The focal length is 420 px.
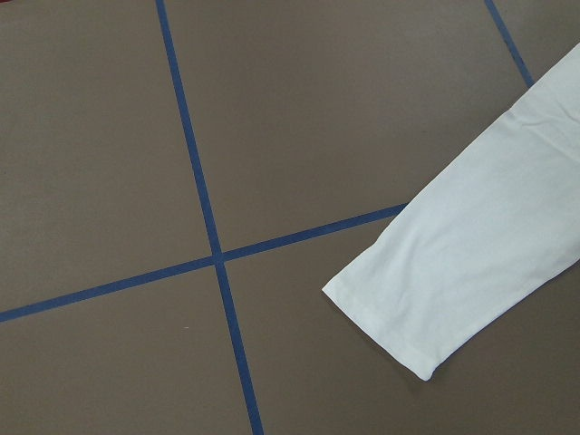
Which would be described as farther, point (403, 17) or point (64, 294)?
point (403, 17)

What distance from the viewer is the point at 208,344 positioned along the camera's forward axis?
1.359 feet

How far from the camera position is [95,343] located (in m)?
0.415

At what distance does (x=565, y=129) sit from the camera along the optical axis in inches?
18.77

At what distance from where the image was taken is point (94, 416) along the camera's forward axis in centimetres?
39.6

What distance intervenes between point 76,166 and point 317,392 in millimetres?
352

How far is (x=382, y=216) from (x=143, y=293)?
261 mm

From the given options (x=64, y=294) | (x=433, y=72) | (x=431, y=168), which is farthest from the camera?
(x=433, y=72)

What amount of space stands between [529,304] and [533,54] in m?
0.300

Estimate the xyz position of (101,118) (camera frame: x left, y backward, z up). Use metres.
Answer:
(0.218, -0.485, 0.117)

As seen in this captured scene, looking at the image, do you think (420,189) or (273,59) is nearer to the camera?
(420,189)

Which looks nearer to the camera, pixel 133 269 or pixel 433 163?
pixel 133 269

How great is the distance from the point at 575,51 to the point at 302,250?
412mm

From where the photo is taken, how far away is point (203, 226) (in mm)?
449

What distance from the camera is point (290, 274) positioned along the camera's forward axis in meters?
0.433

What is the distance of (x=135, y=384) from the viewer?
1.326 feet

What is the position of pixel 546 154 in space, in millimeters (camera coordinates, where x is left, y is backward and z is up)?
(-286, -469, 73)

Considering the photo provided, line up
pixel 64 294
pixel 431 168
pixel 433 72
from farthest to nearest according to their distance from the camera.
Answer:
pixel 433 72 > pixel 431 168 > pixel 64 294

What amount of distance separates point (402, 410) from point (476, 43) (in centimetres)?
42.7

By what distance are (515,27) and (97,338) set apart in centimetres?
59.6

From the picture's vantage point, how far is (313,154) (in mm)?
471

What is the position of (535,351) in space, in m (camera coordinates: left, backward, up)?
(-0.239, -0.411, -0.128)

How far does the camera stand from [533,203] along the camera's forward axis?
453 mm
